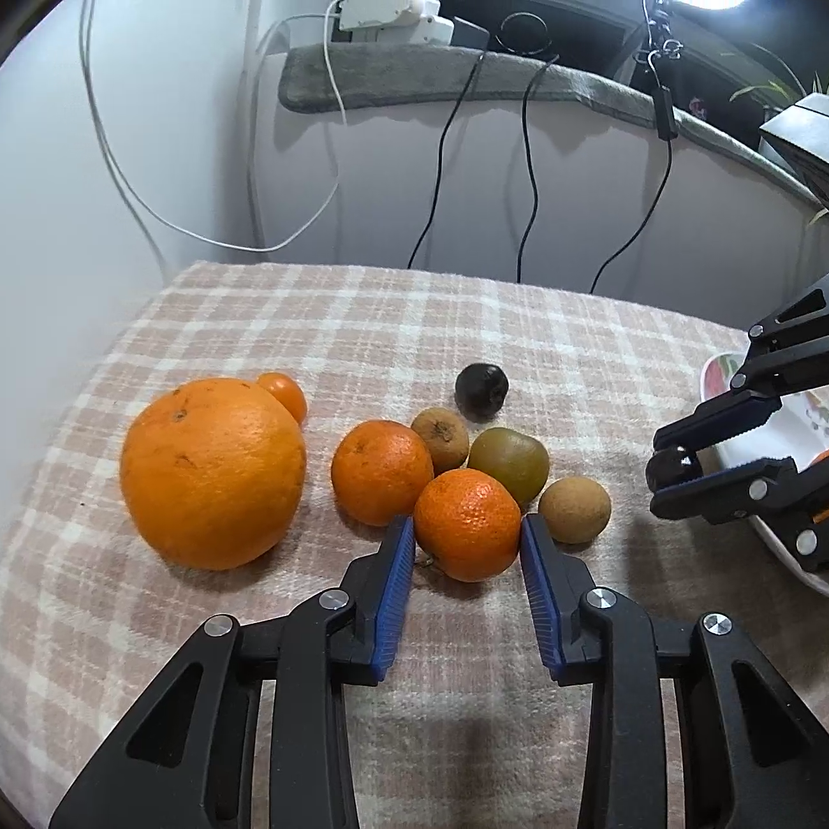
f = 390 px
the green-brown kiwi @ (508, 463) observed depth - 6 inches
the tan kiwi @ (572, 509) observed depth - 6 inches
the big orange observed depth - 4 inches
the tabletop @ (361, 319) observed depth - 9 inches
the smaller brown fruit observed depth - 6 inches
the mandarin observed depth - 5 inches
